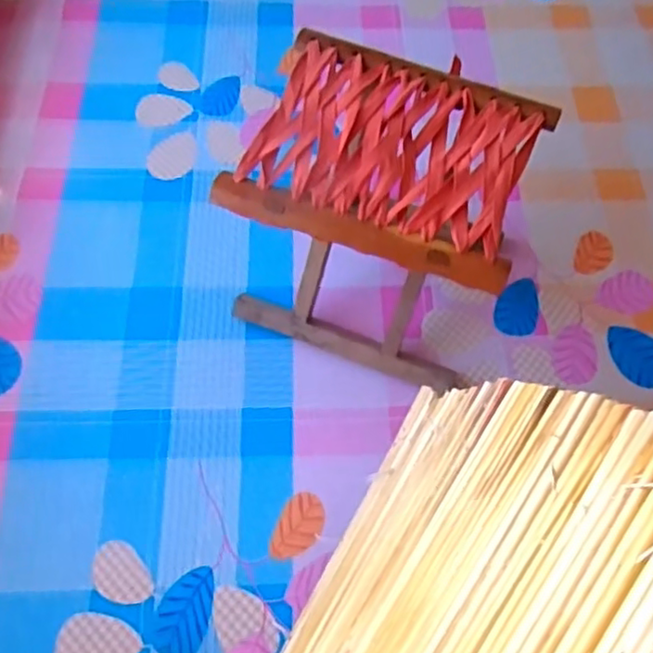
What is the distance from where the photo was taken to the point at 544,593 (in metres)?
0.275

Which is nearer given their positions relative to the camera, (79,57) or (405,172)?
(405,172)

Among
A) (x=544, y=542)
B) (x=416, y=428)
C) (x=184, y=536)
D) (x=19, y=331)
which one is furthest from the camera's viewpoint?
(x=19, y=331)

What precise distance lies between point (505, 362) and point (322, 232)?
327 mm

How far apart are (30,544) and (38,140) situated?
0.535 metres

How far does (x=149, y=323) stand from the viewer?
80.4 centimetres

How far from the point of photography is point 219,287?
82.5 centimetres

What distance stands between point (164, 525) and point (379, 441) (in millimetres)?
256

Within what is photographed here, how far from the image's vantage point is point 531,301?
2.714ft

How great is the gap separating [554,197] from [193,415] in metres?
0.579

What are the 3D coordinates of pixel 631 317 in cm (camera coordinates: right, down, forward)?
(38.8, -1.1, 82.6)

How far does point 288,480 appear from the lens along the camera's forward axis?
28.78 inches

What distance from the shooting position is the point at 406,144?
0.629 m

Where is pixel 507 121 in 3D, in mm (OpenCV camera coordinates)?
(178, -202, 639)

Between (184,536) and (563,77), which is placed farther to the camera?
(563,77)

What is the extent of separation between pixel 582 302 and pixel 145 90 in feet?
2.229

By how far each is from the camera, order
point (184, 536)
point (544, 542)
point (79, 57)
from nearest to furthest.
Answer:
point (544, 542), point (184, 536), point (79, 57)

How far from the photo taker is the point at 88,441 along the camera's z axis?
734mm

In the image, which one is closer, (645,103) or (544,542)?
(544,542)

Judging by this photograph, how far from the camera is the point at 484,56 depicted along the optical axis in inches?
39.16

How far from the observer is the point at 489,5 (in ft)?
3.451

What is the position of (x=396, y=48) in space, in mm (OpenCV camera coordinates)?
(109, -431, 1007)

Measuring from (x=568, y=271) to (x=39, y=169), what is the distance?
706mm
